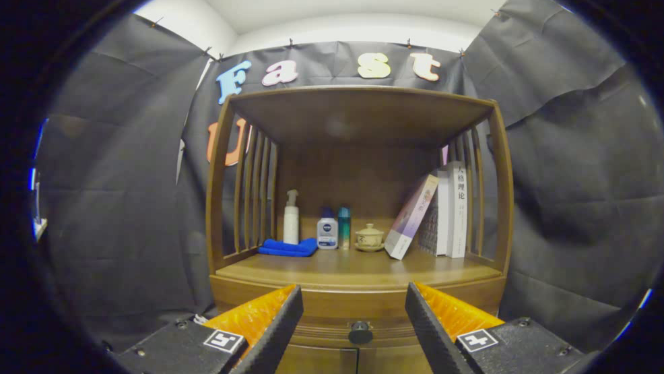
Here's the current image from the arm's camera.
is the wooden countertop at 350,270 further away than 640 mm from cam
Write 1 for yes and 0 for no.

0

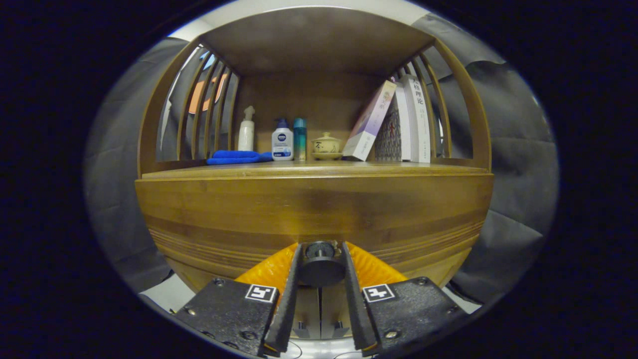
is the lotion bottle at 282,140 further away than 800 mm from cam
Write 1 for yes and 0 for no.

0

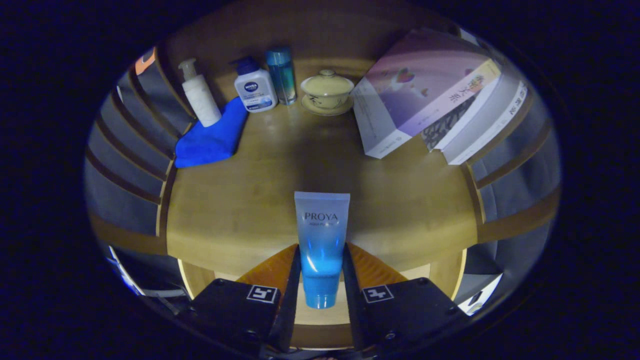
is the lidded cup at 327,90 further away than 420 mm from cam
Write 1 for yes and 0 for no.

0

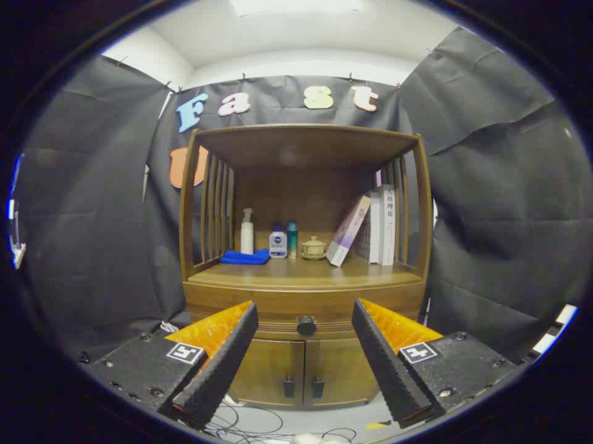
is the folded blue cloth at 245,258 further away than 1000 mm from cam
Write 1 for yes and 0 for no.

0

